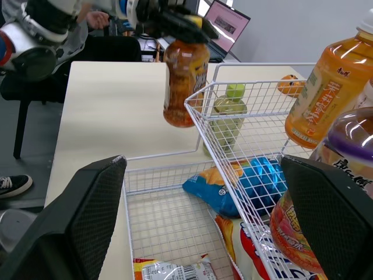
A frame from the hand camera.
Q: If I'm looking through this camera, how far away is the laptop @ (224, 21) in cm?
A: 113.8
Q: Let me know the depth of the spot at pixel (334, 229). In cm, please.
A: 6.8
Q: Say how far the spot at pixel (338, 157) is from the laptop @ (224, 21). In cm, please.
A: 118.7
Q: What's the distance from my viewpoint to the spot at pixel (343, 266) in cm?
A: 6.5
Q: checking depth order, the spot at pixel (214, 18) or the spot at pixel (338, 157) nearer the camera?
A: spot at pixel (338, 157)
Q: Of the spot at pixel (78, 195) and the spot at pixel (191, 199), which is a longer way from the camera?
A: spot at pixel (191, 199)
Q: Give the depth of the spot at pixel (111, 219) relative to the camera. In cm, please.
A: 8.3
